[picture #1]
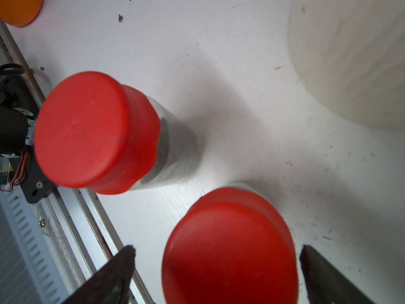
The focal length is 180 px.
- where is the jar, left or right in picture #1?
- left
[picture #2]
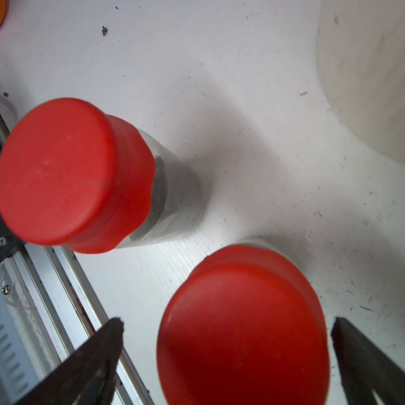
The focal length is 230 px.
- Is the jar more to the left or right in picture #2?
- left
